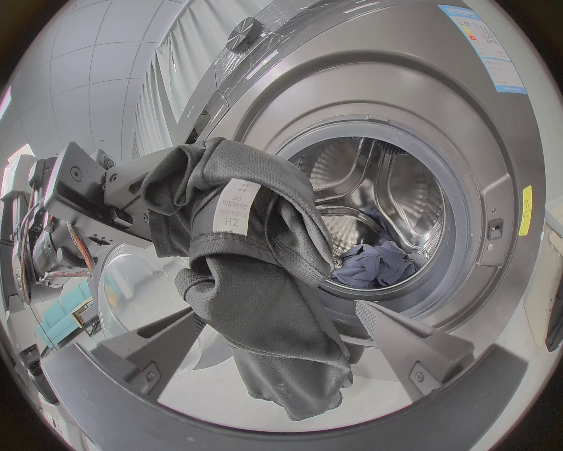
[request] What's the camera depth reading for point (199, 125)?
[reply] The camera depth at point (199, 125) is 23.3 cm.
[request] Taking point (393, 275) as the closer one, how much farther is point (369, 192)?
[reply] Point (369, 192) is more remote from the camera than point (393, 275) by 12.7 cm.
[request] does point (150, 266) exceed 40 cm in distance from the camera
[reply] no
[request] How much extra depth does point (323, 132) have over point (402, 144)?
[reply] The difference in camera distance, point (323, 132) minus point (402, 144), is 3.7 cm.
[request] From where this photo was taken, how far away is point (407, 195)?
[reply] In this image, the depth of point (407, 195) is roughly 34.4 cm.
